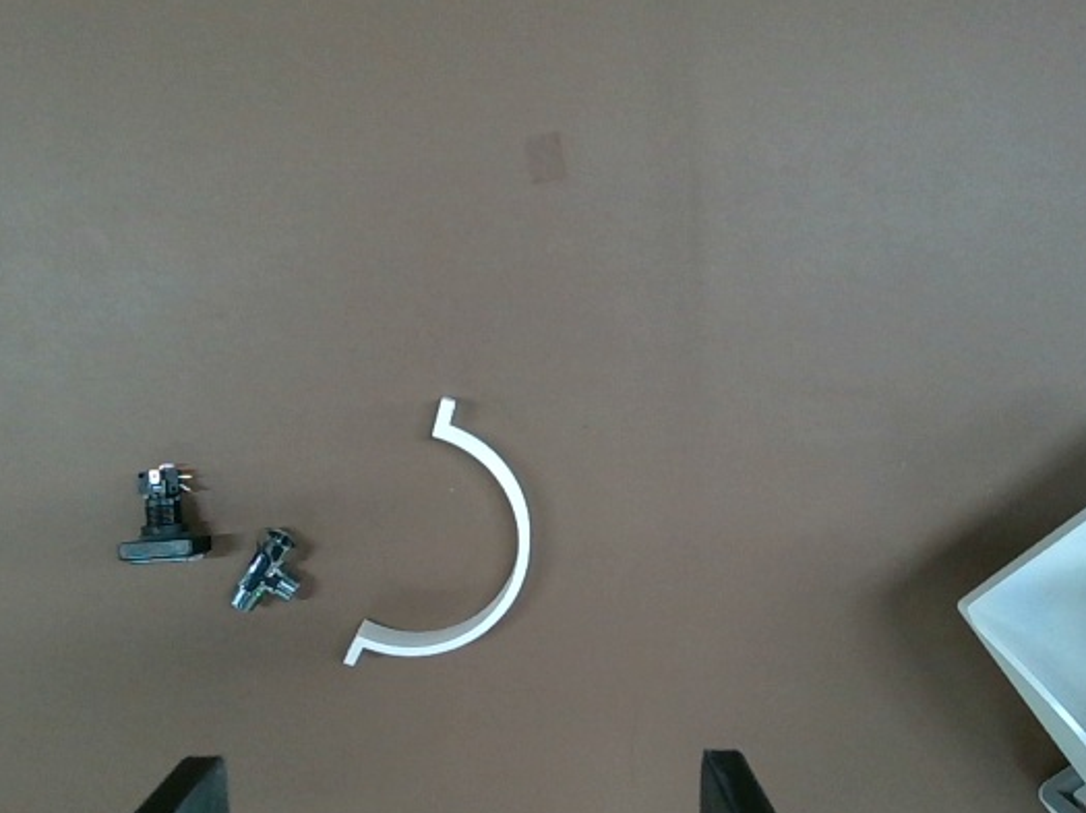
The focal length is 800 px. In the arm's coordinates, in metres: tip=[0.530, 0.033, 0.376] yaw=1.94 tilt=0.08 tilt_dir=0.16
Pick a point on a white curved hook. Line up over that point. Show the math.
White curved hook: at (377, 636)
Where the gripper would land: (514, 463)
Gap right in the image ~ -0.098 m
Gap up in the image ~ -0.120 m
Image right, in the arm's axes = (cos(yaw), sin(yaw)) = (cos(1.94), sin(1.94)) = (-0.361, 0.933)
Image up, in the arm's axes = (-sin(yaw), cos(yaw)) = (-0.933, -0.361)
Move = gap right * image right + gap up * image up = -0.098 * (-0.361, 0.933) + (-0.120) * (-0.933, -0.361) = (0.147, -0.048) m
Target = tip + move = (0.530, 0.033) + (0.147, -0.048) = (0.677, -0.015) m
Length of the move = sqrt(0.147**2 + (-0.048)**2) = 0.155 m
Lined up already (within 0.02 m)? 0.155 >= 0.02, so no
